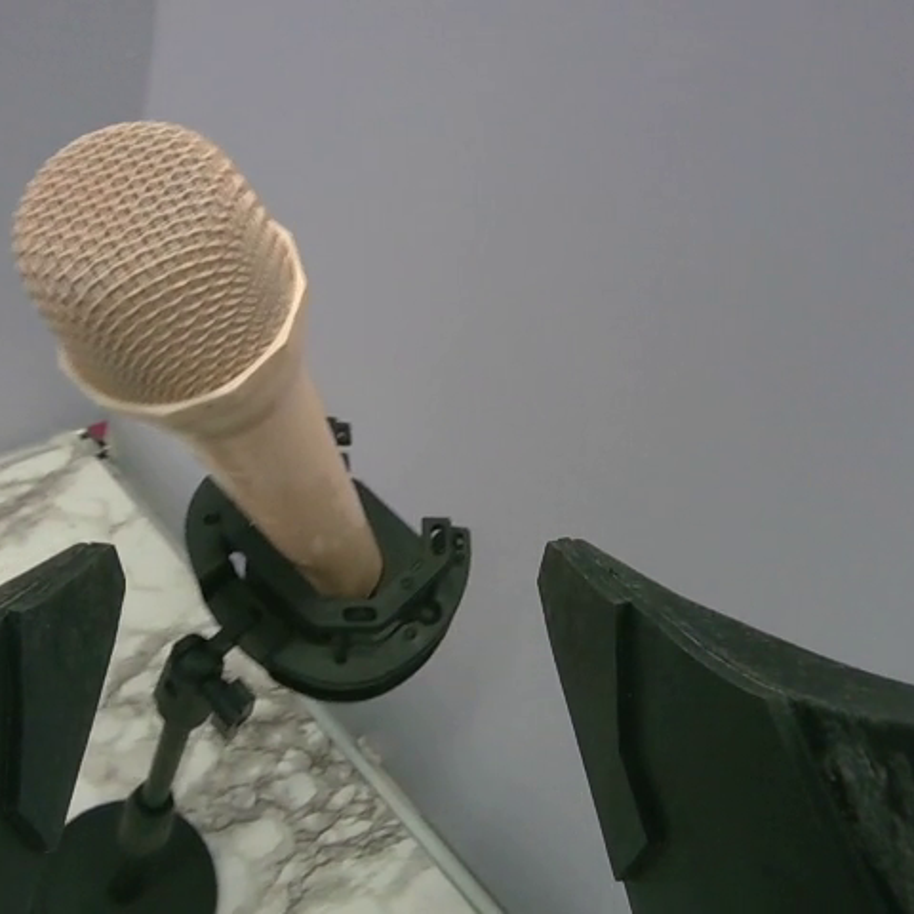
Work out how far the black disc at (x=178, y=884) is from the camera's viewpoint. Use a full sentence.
Along the camera's viewing axis, the black disc at (x=178, y=884) is 43.9 centimeters out.

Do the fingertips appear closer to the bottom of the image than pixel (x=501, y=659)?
No.

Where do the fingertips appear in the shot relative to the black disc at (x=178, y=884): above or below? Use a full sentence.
The fingertips appear above the black disc at (x=178, y=884) in the shot.

